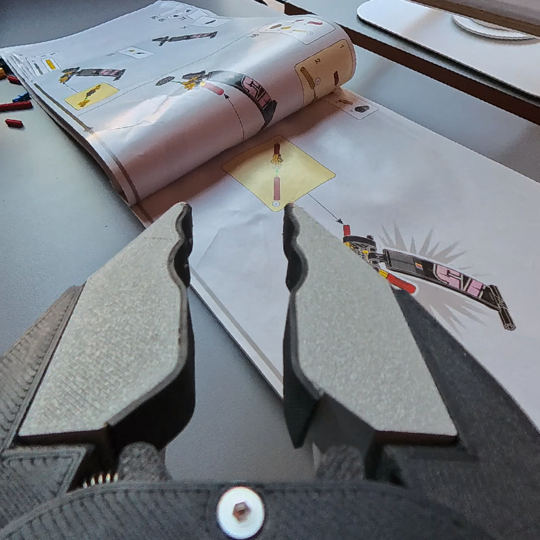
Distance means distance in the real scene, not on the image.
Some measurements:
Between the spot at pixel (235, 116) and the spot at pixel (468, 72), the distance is 205 millimetres.
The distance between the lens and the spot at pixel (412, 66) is 340 millimetres.
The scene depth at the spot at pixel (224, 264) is 211 millimetres.
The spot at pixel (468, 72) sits 317 millimetres from the camera.
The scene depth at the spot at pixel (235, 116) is 240 millimetres.
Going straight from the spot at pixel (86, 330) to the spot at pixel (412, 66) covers 361 millimetres.
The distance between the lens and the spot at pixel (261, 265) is 210 millimetres.
